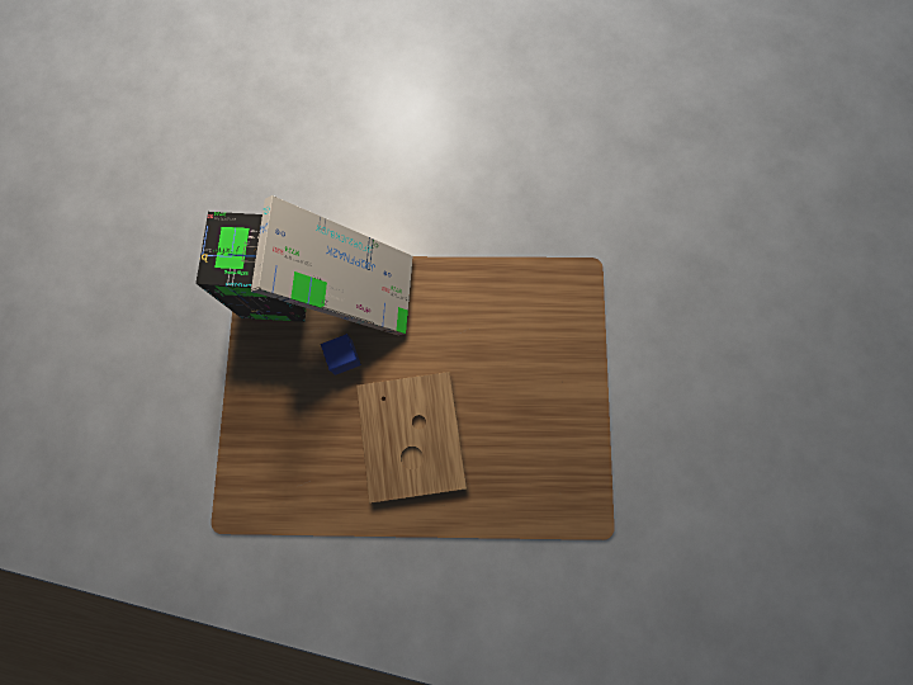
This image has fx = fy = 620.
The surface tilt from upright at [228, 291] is 1°.
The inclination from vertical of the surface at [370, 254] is 42°.
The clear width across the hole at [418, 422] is 0.6 in.
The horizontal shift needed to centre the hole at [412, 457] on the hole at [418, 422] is 1.6 in.
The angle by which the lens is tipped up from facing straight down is 13°.
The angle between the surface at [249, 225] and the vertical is 90°.
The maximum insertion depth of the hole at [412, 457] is 0.2 in.
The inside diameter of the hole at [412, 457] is 1.0 in.
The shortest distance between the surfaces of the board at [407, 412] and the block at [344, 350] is 0.9 in.
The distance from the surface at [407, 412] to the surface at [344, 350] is 4.0 in.
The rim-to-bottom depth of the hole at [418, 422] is 0.3 in.
